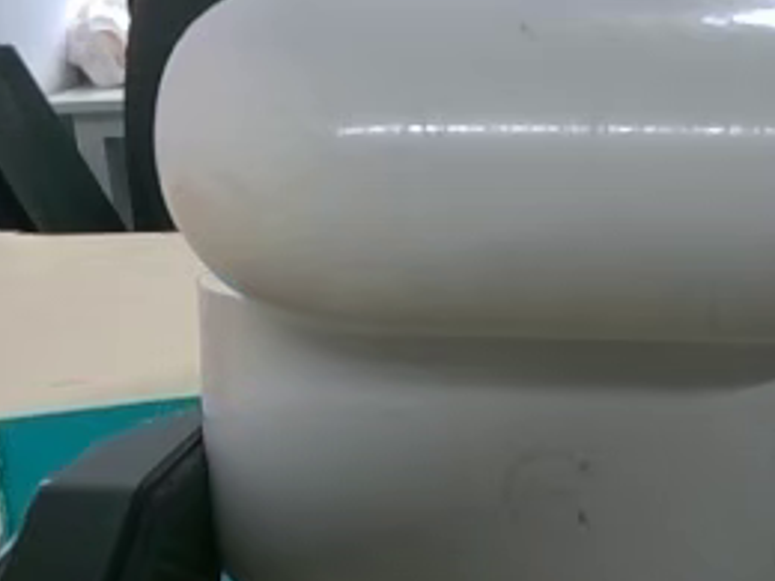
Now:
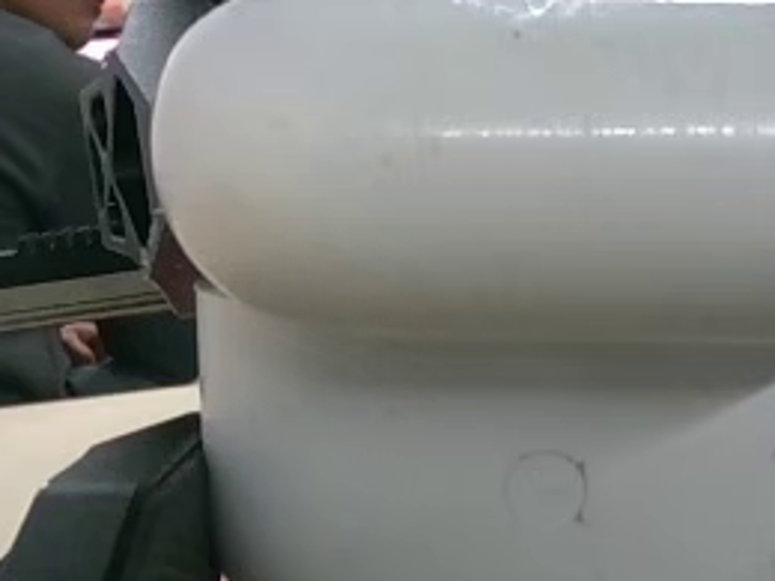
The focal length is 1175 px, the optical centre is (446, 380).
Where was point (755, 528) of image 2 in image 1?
moved
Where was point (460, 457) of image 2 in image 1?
moved
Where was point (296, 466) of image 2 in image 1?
moved
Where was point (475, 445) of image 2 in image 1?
moved
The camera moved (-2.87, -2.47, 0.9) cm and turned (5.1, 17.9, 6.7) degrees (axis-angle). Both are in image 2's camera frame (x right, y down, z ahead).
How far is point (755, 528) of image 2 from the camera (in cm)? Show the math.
In image 1: it moved, so can't triangulate
Depth by eye ~ 8.5 cm
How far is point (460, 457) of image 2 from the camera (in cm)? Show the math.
In image 1: it moved, so can't triangulate
Depth by eye ~ 8.4 cm
